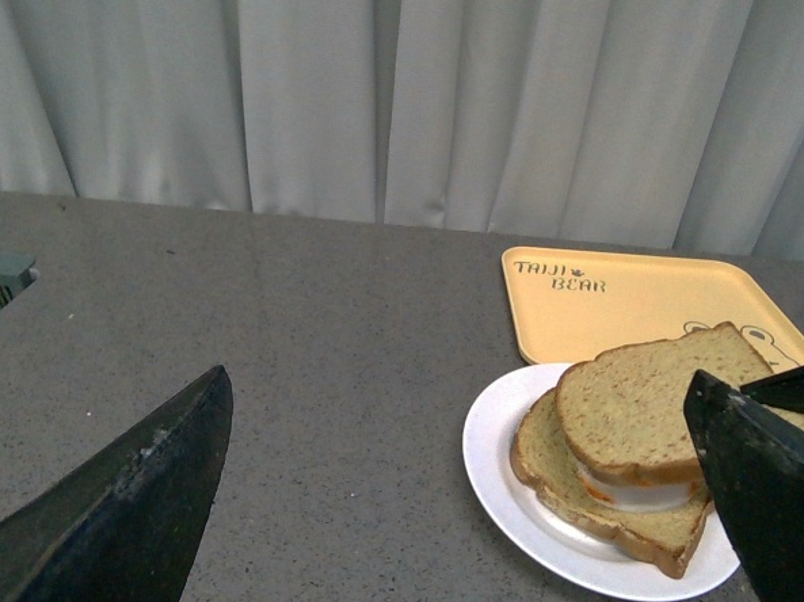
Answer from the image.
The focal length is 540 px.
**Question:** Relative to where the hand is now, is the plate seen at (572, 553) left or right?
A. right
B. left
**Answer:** A

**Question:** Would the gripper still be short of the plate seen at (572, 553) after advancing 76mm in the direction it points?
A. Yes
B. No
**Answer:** A

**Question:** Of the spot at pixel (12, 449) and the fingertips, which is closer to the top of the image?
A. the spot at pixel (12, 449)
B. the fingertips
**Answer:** B

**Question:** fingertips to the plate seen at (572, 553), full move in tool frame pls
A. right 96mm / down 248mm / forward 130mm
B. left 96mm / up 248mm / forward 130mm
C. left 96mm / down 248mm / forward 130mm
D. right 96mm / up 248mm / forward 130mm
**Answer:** A

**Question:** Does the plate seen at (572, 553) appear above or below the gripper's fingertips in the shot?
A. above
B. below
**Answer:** B

